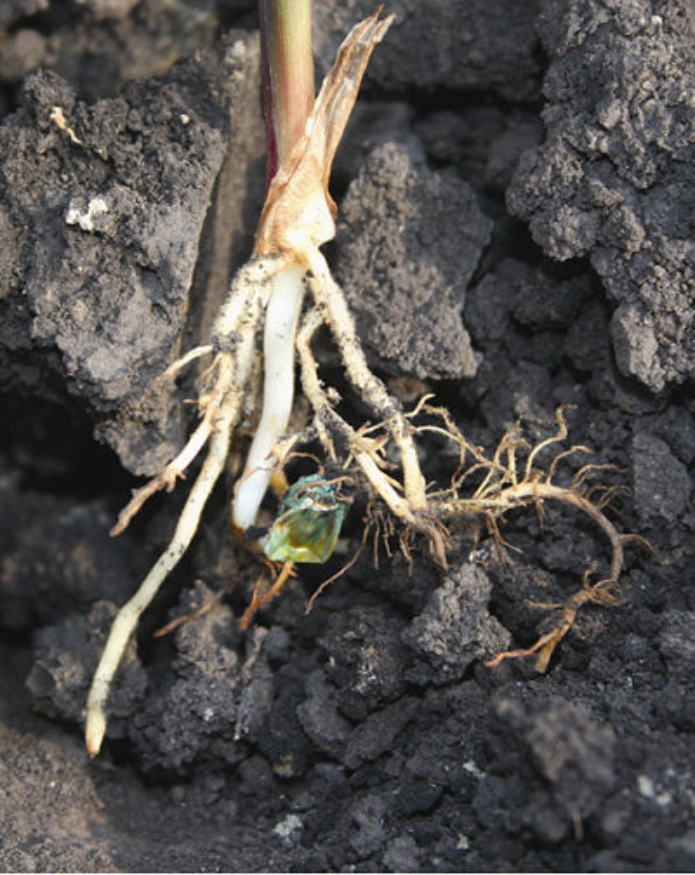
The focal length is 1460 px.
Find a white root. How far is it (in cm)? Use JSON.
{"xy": [204, 485], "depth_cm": 16.2}
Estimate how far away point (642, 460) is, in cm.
15.5
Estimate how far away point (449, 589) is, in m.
0.152
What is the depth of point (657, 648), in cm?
14.6
